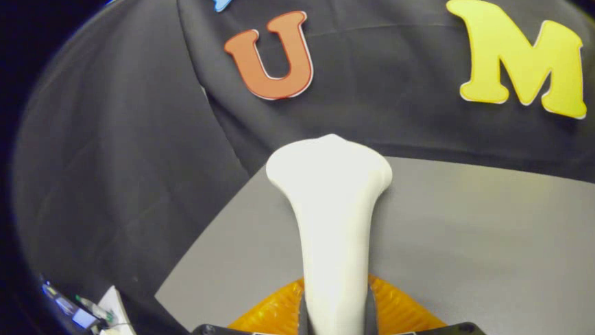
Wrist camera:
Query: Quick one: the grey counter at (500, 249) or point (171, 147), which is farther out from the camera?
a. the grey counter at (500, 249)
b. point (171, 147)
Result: b
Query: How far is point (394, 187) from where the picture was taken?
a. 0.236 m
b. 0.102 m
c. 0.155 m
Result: a
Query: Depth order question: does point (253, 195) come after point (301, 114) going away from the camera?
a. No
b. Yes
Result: a
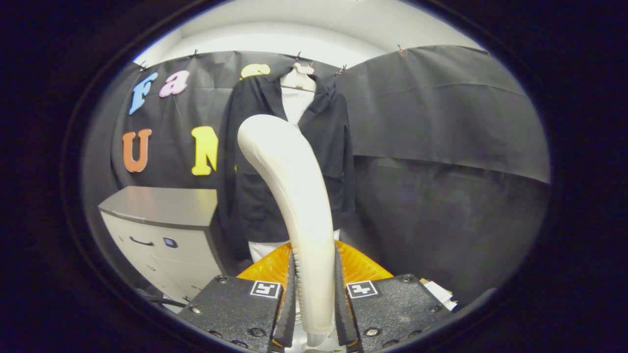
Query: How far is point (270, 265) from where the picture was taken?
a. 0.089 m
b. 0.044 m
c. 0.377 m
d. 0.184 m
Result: a
